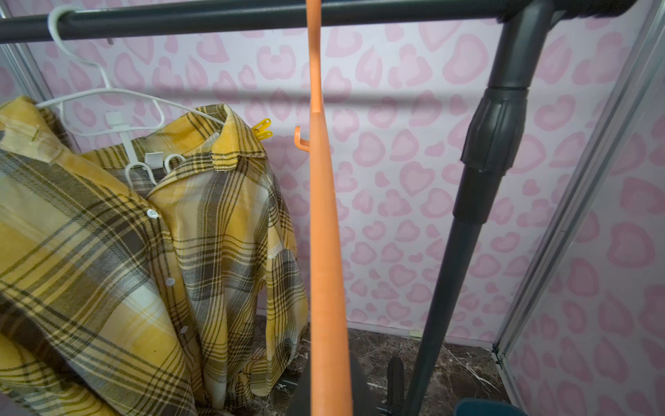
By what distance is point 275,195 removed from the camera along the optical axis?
16.38 inches

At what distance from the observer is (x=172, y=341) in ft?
1.055

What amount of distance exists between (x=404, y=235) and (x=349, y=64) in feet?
1.246

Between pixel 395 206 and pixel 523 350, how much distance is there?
19.84 inches

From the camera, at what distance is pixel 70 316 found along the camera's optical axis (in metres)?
0.232

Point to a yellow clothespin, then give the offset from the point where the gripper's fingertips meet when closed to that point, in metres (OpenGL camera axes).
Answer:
(263,129), offset (-0.105, 0.167, -0.269)

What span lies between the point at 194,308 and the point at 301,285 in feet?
0.700

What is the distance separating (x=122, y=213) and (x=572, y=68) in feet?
2.234

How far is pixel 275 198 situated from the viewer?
16.09 inches

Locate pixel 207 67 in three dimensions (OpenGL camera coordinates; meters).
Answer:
(-0.262, 0.283, -0.497)

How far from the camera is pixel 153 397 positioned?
11.97 inches

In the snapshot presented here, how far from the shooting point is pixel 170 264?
0.322 metres

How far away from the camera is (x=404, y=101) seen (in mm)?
457

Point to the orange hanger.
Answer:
(326, 252)

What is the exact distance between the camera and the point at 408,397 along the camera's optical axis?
0.326 m

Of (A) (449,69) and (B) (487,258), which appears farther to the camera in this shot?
(B) (487,258)

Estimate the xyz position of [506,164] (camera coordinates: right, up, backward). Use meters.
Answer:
(0.122, 0.029, -0.161)

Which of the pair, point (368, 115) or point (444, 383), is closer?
point (368, 115)

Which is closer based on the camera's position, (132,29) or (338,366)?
(338,366)
